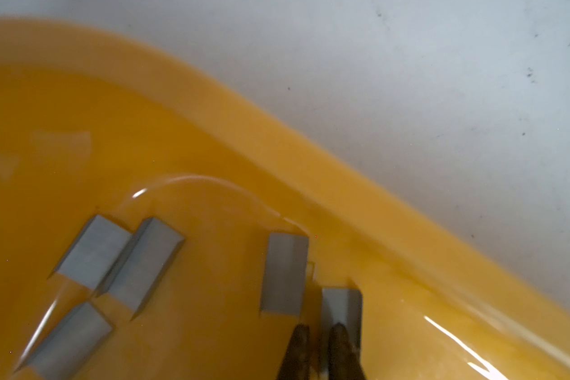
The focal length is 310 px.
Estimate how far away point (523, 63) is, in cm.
10.5
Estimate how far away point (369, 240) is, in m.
0.097
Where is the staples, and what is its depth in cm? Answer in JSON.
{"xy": [284, 273], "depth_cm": 9.7}
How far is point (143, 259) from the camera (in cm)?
9.4
